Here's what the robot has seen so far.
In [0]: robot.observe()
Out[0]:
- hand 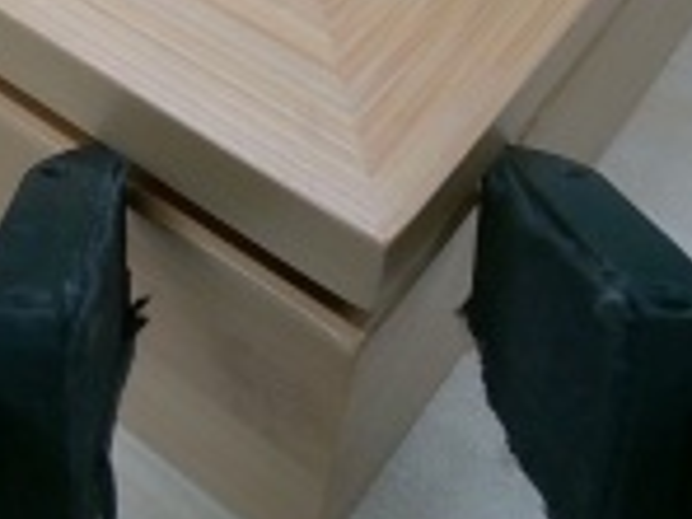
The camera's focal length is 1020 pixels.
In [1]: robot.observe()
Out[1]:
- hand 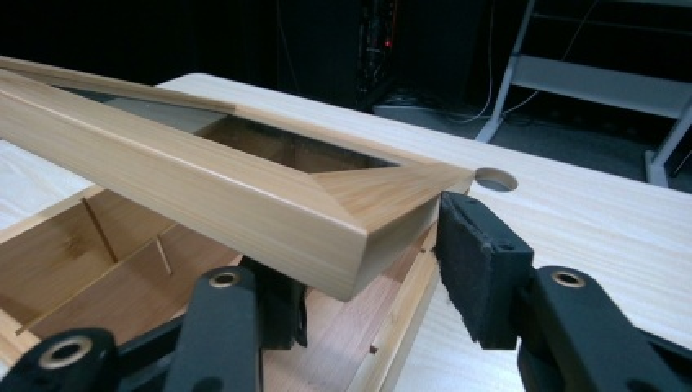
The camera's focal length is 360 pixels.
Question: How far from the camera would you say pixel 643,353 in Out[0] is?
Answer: 7.3 centimeters

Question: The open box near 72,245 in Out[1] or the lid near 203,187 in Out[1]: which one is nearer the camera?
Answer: The lid

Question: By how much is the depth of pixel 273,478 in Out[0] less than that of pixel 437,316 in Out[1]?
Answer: 12.7 centimeters

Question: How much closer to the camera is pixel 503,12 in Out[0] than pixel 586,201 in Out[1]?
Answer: 28.8 centimeters

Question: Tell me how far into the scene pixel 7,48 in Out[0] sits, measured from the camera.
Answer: 8.8 centimeters

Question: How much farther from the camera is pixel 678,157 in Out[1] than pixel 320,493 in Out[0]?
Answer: 155.2 centimeters

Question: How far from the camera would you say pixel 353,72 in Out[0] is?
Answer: 8.5 centimeters

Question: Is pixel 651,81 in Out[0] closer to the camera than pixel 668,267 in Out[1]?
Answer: Yes

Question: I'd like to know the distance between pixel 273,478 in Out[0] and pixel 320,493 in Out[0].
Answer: 1.2 centimeters

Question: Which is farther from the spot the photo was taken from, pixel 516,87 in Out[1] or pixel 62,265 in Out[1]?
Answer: Pixel 516,87 in Out[1]

